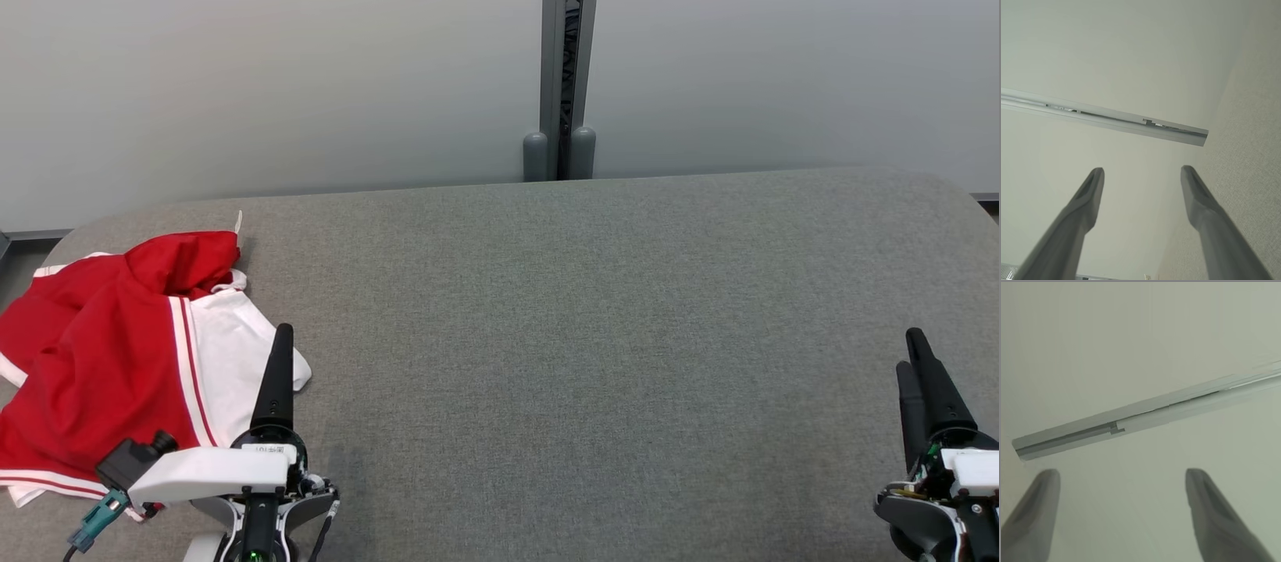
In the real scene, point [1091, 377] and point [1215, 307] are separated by 8.4 inches, point to point.
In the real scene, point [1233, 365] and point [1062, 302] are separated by 10.9 inches, point to point.
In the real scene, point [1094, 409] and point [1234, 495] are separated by 13.3 inches, point to point.
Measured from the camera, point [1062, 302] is 17.8 inches away.
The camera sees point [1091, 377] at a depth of 20.1 inches.
